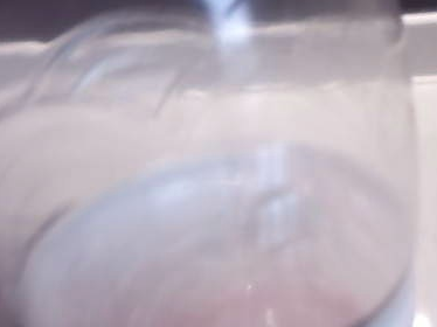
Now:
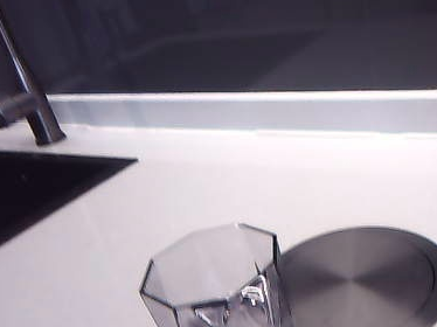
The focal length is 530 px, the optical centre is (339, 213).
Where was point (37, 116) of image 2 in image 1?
out of view
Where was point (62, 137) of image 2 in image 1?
out of view
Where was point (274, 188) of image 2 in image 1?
out of view
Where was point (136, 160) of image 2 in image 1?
out of view
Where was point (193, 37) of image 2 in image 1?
out of view
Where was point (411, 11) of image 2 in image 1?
out of view
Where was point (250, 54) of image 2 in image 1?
out of view
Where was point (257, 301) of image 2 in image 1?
out of view
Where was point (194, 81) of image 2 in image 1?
out of view
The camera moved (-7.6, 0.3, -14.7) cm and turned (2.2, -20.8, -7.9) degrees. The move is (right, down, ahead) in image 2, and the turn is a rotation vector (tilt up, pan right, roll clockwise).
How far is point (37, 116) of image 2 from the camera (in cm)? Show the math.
In image 1: out of view, so can't triangulate
Estimated depth ≈ 93.4 cm
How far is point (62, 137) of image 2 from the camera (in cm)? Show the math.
In image 1: out of view, so can't triangulate
Estimated depth ≈ 95.7 cm
